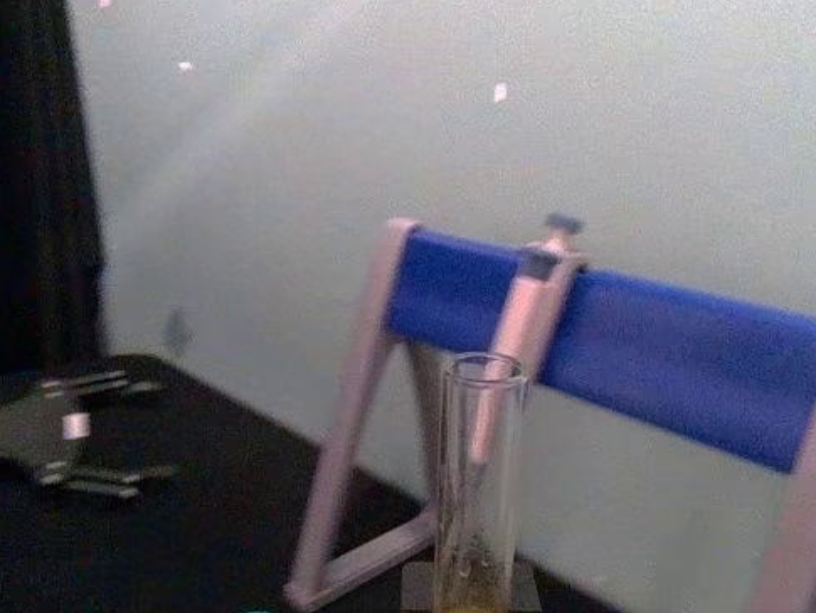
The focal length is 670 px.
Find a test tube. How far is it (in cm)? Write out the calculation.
Position in the image: (465, 527)
Edge pixels: (439, 532), (516, 538)
Apparent size = sqrt((516 - 439)^2 + (538 - 532)^2) = 77 px
Physical size ≈ 1.5 cm
Distance = focal length * physical size / apparent size = 670 * 1.5 / 77 = 13.1 cm
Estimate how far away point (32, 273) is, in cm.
93.7
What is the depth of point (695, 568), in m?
0.46
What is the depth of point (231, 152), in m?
0.72
